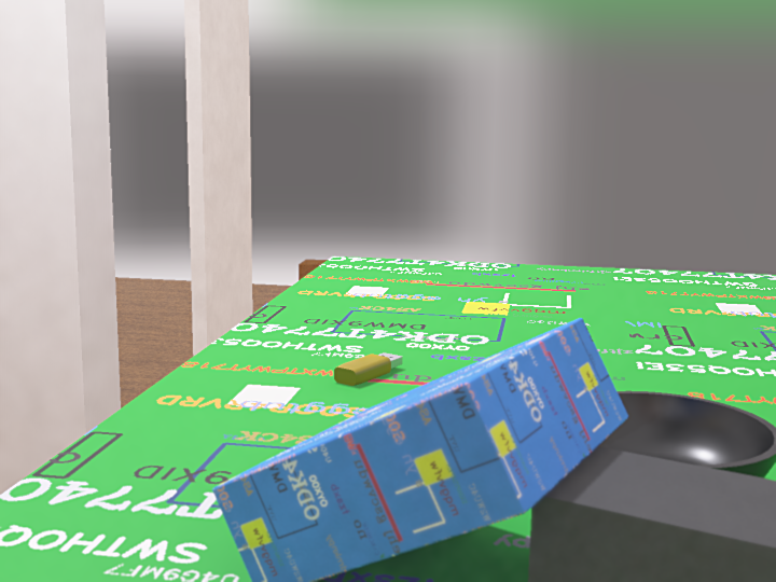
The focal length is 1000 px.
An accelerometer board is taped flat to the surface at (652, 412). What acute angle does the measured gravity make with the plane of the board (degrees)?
25°.

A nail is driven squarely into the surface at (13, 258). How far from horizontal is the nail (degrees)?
0°.

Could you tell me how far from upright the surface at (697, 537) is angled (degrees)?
1°.

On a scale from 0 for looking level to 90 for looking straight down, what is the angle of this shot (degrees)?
11°.

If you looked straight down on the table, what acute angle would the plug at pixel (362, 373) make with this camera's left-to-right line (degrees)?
55°.

